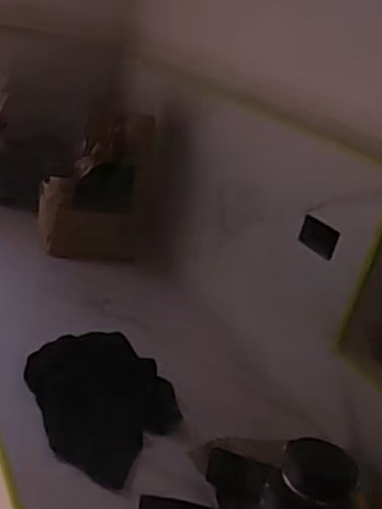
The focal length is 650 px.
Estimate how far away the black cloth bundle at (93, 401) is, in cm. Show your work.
Edges: (31, 353), (140, 451)
Actual size ~ 25.5 cm
Apparent size = sqrt((140 - 31)**2 + (451 - 353)**2) = 147 px
Depth = focal length * actual size / apparent size = 650 * 25.5 / 147 = 112.8 cm
